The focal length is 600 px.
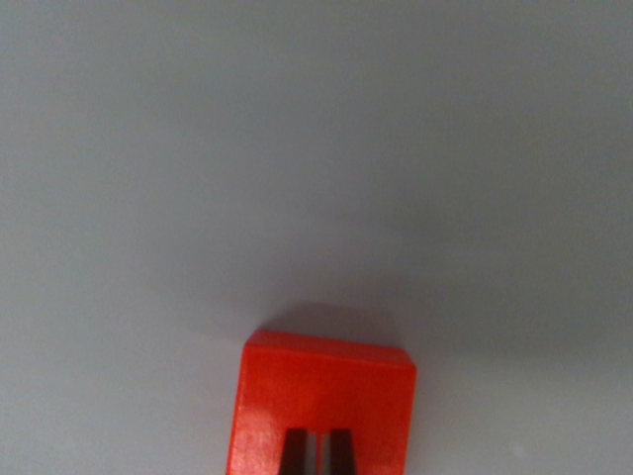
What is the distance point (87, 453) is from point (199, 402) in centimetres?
3.5

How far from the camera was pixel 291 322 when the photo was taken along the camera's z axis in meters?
0.17

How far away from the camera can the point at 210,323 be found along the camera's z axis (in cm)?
17.1

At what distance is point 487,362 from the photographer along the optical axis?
17.1 centimetres

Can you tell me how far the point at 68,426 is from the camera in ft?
0.57

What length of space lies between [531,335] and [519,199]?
1.51 inches

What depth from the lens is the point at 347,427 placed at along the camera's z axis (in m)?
0.15

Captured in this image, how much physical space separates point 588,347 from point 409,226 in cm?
6.1

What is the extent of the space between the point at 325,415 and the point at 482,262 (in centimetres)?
6.1

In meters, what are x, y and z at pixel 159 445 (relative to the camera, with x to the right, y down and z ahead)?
(-0.046, 0.057, 0.173)

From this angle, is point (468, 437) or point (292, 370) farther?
point (468, 437)

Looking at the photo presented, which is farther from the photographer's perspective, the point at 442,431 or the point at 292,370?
the point at 442,431

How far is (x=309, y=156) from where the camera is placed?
0.17 m

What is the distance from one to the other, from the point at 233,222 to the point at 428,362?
68mm

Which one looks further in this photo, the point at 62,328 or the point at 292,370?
the point at 62,328

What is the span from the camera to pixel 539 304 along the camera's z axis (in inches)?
6.71

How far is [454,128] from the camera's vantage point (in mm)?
169

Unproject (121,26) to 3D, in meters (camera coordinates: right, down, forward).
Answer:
(-0.055, -0.060, 0.169)

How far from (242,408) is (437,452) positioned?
0.06m

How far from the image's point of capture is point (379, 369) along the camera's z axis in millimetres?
151

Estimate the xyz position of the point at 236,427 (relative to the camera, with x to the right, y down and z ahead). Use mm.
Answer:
(-21, 46, 151)
